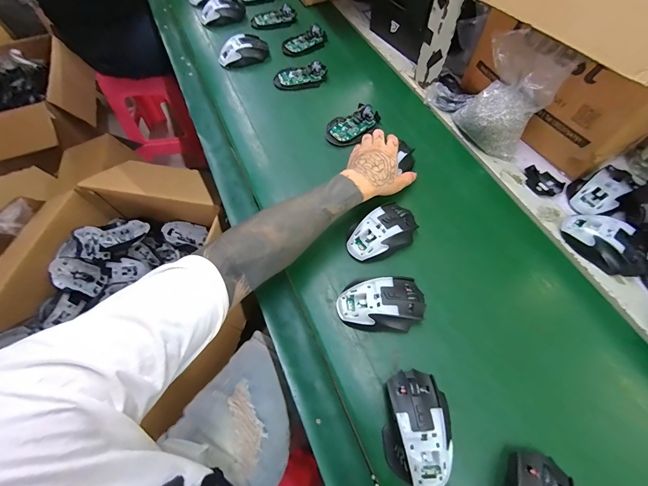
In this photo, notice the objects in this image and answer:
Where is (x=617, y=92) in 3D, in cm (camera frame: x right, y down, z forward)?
(40.3, -20.6, 42.2)

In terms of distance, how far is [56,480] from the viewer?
170 mm

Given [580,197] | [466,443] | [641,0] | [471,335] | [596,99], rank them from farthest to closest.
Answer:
[471,335]
[466,443]
[580,197]
[596,99]
[641,0]

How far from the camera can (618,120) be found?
43.7 centimetres

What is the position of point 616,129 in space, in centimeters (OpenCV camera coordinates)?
(42.7, -16.5, 45.0)

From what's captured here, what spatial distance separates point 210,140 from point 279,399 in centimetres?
46.8

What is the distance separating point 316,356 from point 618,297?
427 mm

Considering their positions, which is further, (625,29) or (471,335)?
(471,335)

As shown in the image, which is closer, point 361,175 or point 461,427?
point 361,175

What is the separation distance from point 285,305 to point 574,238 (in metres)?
0.446

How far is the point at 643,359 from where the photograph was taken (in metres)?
0.516

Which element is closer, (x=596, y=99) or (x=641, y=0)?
(x=641, y=0)

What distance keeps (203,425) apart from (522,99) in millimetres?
716

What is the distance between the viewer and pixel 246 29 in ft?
2.555

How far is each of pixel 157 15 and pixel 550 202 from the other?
1017 mm

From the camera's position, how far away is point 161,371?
25.0cm

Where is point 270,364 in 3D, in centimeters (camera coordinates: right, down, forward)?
(-8.0, 18.1, 45.8)

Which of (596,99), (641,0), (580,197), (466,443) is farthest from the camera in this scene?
(466,443)

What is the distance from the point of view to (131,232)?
2.407 ft

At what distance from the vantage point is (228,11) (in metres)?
0.784

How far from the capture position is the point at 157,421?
0.598 metres

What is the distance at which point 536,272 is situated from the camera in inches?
27.32

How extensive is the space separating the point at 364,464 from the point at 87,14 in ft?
4.536
